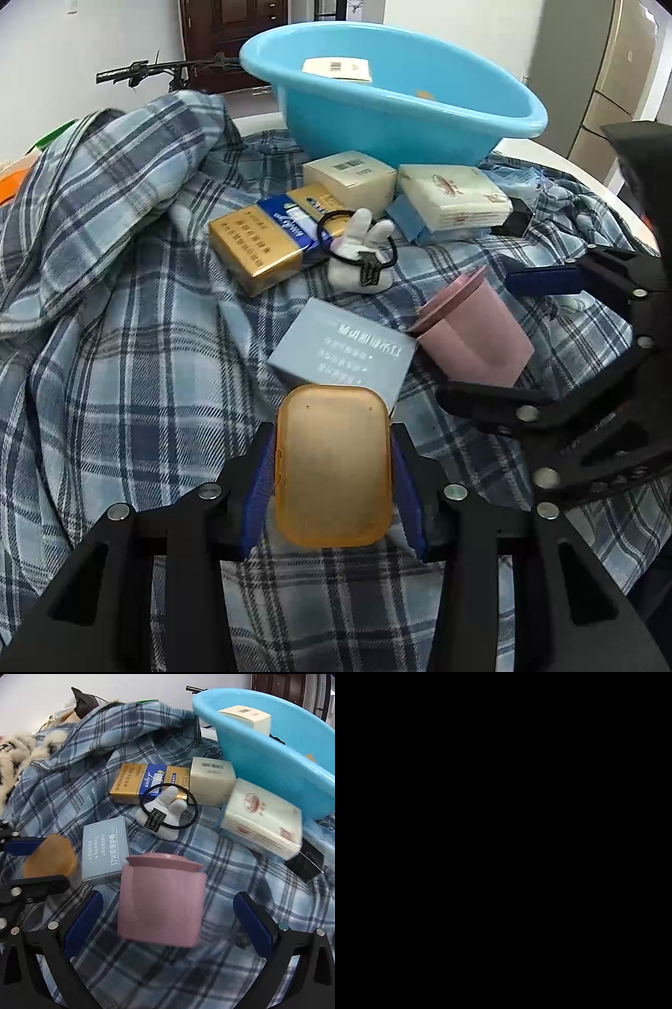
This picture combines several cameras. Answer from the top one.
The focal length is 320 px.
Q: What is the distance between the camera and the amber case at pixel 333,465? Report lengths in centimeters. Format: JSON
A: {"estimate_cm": 10.0}
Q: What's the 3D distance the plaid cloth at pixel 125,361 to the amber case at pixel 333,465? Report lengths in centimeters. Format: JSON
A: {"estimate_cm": 11.7}
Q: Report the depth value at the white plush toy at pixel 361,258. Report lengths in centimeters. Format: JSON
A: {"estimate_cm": 17.5}
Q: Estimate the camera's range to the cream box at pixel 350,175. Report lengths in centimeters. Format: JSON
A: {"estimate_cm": 20.2}
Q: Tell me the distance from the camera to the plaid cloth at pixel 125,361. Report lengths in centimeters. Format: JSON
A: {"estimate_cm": 13.6}
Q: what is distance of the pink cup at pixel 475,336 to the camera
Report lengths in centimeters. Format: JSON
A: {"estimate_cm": 14.6}
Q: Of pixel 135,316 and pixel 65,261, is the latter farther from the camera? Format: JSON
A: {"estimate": false}
